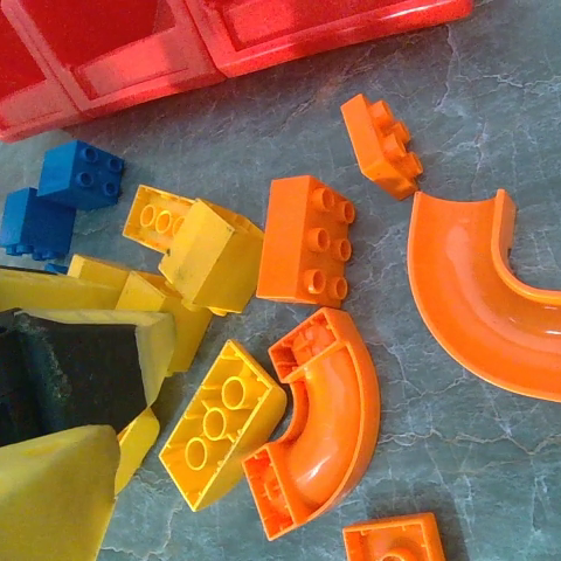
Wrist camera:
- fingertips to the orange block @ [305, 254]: 16 mm to the left, 5 mm up, 89 mm forward
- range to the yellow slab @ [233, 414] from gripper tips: 107 mm
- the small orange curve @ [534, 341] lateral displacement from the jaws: 57 mm to the right
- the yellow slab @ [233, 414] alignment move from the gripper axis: 48 mm to the left, 60 mm down
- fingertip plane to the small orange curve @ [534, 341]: 50 mm
